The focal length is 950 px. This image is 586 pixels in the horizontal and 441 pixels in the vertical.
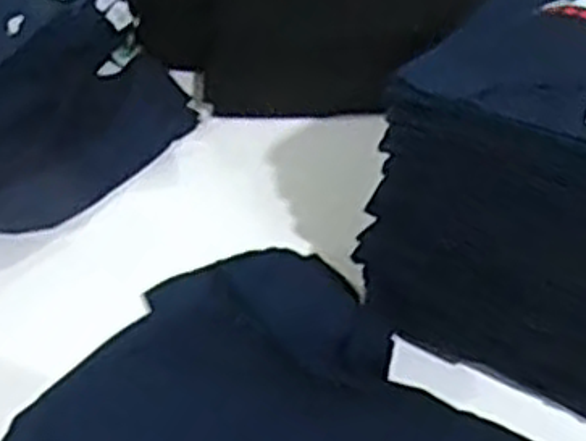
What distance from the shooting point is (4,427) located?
0.77 metres

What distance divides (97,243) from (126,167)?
120mm

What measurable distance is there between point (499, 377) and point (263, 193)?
30.5 centimetres

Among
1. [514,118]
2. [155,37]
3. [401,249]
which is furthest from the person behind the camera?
[155,37]

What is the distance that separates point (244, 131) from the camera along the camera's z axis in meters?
1.04

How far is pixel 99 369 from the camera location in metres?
0.80

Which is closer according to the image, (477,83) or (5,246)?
(477,83)

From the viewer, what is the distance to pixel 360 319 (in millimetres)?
803

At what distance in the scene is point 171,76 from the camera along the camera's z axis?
1109 mm

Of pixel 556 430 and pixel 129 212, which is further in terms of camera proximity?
pixel 129 212

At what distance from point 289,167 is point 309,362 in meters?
0.28

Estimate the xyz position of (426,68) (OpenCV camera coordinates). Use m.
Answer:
(0.103, -0.117, 0.744)

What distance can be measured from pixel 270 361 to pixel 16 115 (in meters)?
0.41

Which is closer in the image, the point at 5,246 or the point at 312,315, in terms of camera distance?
the point at 312,315

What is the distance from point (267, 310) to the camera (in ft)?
2.63

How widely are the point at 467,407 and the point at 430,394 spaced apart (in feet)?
0.10

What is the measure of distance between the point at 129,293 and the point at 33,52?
314 millimetres

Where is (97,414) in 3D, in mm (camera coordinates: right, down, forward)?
(-158, 157, 765)

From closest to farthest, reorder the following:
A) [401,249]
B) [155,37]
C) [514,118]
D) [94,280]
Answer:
[514,118]
[401,249]
[94,280]
[155,37]

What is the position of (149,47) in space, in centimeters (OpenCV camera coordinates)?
(-16.8, -20.2, 111.1)

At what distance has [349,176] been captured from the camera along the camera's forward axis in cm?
97.5

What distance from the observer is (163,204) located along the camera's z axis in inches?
37.52

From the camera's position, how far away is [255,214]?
0.95m
